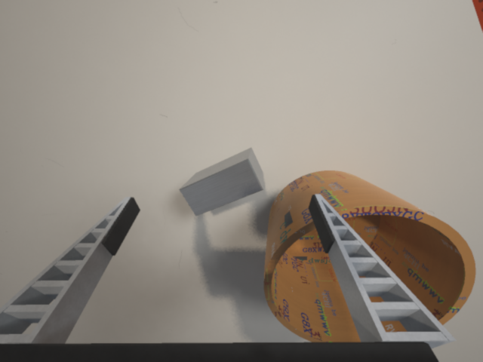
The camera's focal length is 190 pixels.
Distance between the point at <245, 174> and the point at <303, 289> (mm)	110 millimetres
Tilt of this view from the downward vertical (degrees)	22°
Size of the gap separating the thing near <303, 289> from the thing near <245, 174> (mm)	20 millimetres
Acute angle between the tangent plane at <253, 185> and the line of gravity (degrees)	90°
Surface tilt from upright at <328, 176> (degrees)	5°
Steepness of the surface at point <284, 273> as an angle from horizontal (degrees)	85°
